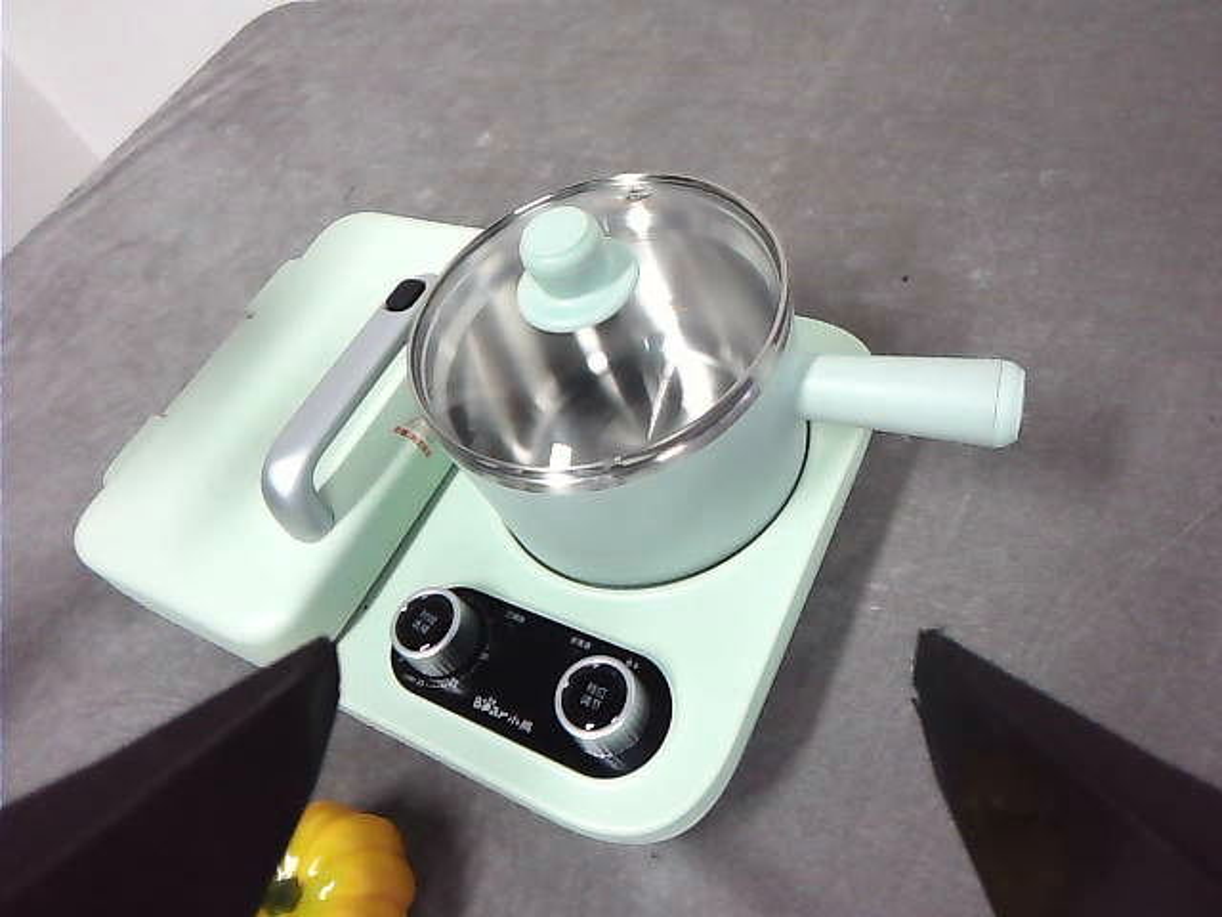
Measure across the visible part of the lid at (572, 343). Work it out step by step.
Actual span ≈ 15.1 cm
Endpoints: (425, 409), (779, 252)
Apparent span = √((779 − 425)² + (409 − 252)²) = 387 px
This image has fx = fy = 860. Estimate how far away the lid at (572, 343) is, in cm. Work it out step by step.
Distance = focal length × actual span ÷ apparent span = 860 × 15.1 ÷ 387 = 33.6 cm
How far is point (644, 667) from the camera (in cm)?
34.5
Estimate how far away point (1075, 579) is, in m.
0.38
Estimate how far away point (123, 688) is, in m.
0.48
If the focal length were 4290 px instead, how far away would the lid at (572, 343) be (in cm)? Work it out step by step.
Distance = focal length × actual span ÷ apparent span = 4290 × 15.1 ÷ 387 = 167.4 cm
